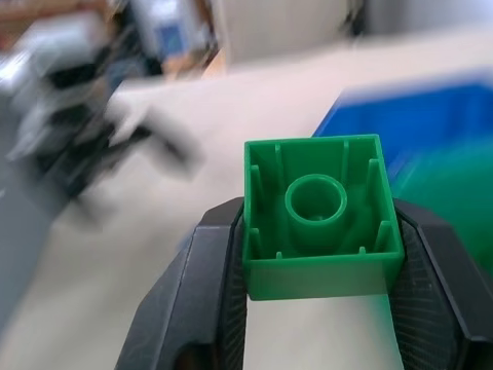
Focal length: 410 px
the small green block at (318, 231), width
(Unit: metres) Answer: 0.031 metres
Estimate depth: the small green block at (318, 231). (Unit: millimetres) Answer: 88 millimetres
